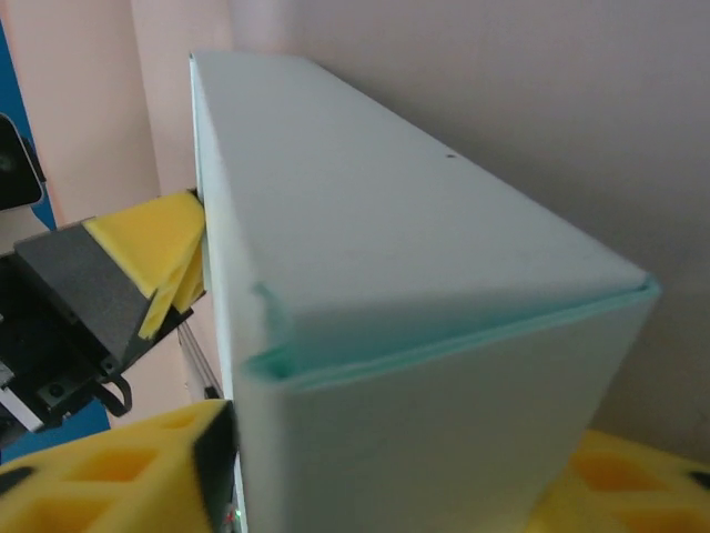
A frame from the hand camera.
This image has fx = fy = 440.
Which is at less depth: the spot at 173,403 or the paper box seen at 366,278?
That's the paper box seen at 366,278.

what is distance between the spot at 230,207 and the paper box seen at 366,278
Straight line: 1.0 in.

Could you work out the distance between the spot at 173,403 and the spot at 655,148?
My estimate is 30.9 in.

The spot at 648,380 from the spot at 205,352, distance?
~19.6 in

